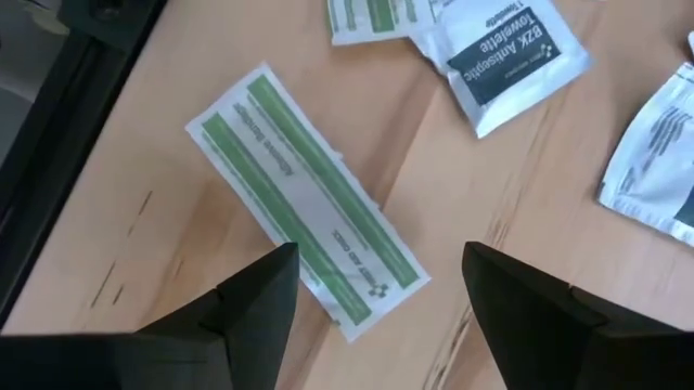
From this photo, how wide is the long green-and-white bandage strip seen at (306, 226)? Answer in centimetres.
Roughly 3 centimetres.

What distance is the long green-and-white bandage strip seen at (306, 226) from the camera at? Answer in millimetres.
Roughly 114 millimetres.

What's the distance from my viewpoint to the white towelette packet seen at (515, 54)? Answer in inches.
Roughly 5 inches.

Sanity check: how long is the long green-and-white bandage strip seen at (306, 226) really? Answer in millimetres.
Roughly 89 millimetres.

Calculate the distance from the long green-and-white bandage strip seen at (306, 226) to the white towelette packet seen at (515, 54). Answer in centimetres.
Roughly 9 centimetres.

